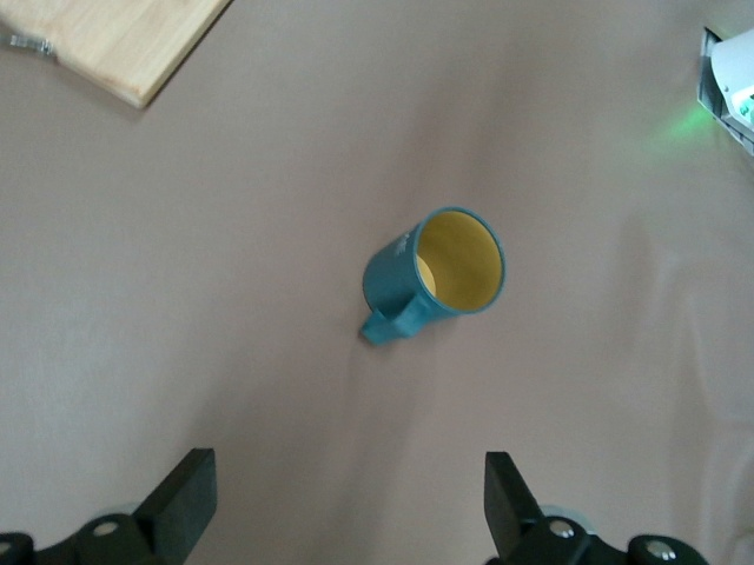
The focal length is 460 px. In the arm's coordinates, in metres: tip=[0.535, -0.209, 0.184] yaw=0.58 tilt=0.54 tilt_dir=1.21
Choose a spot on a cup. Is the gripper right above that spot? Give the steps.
Cup: at (441, 271)
Going straight down, the gripper lands at: (254, 425)
Offset right in the picture ≈ 0.150 m
Offset up in the picture ≈ 0.125 m
Picture right, in the arm's axes = (cos(yaw), sin(yaw)) = (cos(0.58), sin(0.58)) = (0.836, 0.548)
Picture up, in the arm's axes = (-sin(yaw), cos(yaw)) = (-0.548, 0.836)
Move = offset right * picture right + offset up * picture up = 0.150 * (0.836, 0.548) + 0.125 * (-0.548, 0.836) = (0.057, 0.187) m
Goal = tip + move = (0.535, -0.209) + (0.057, 0.187) = (0.592, -0.022) m
Distance to move = sqrt(0.057^2 + 0.187^2) = 0.195 m
Lined up (within 0.02 m)? 0.195 >= 0.02, so no
